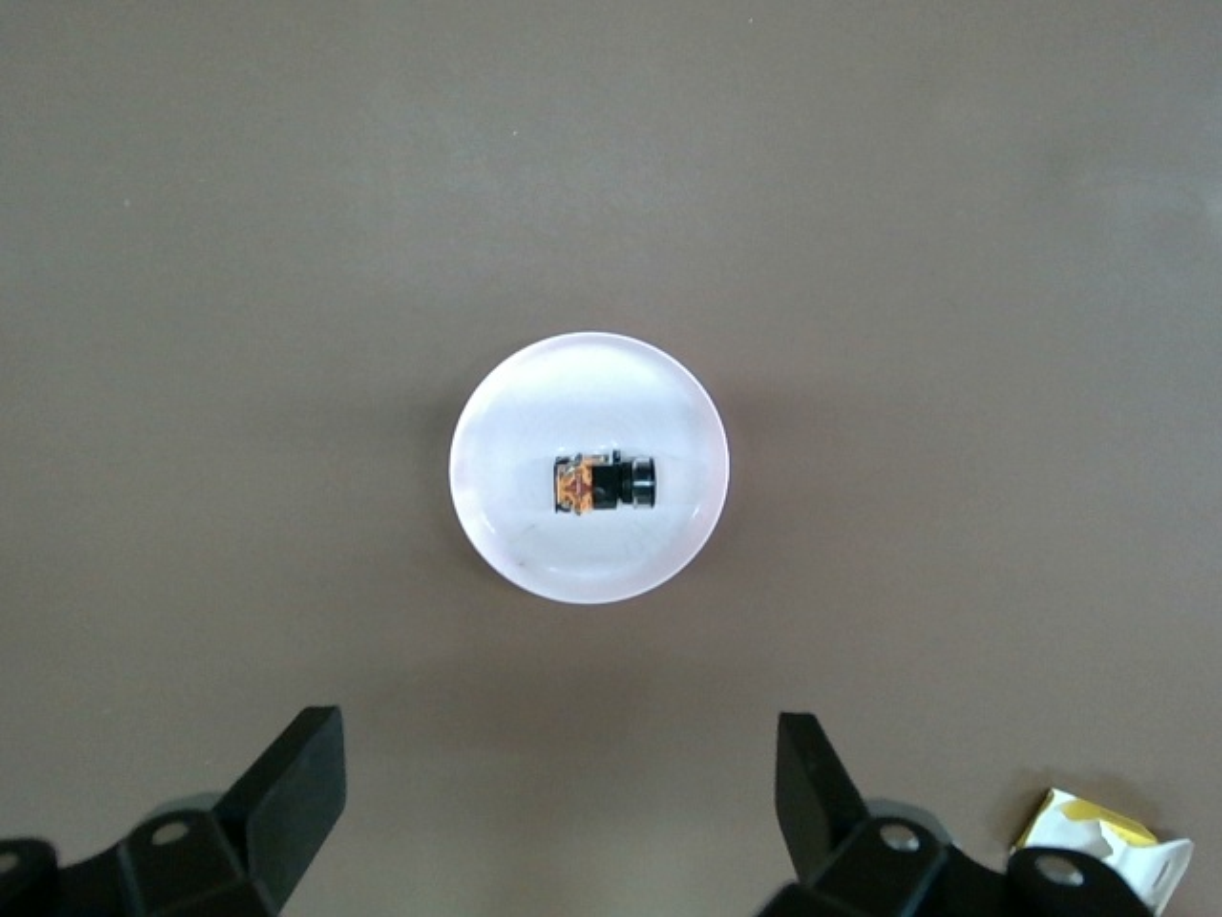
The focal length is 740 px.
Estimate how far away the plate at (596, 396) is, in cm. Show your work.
Real span ≈ 18.6 cm
Edge pixels: (449, 468), (728, 468)
Span in pixels = 728 − 449 = 279 px
Depth = focal length × real span / span in pixels = 740 × 18.6 / 279 = 49.3 cm
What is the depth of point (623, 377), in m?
0.49
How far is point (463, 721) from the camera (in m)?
0.54
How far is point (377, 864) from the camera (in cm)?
56.6
